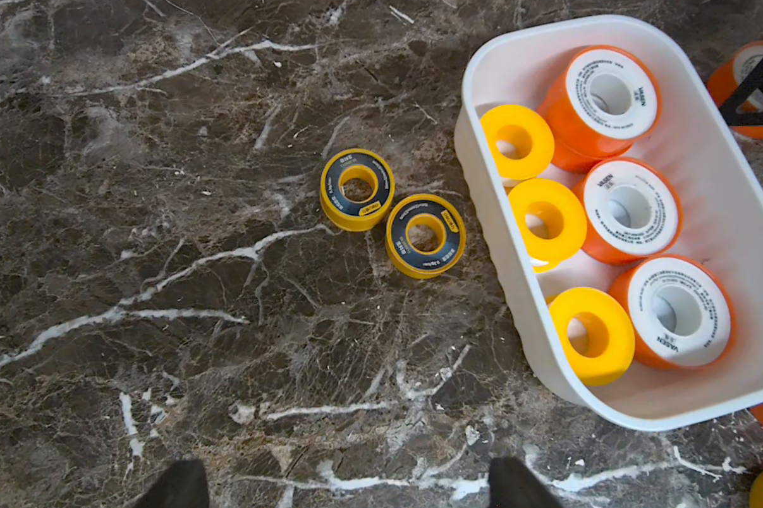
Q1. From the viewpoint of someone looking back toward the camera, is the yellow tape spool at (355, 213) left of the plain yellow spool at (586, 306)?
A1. No.

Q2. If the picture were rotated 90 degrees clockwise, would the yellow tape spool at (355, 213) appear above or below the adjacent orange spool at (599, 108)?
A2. Above.

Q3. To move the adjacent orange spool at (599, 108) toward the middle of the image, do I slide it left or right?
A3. Left.

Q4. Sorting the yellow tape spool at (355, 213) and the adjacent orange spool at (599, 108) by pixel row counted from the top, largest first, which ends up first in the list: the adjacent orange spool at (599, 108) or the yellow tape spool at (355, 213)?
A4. The yellow tape spool.

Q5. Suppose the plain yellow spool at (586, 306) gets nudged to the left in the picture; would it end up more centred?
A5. Yes.

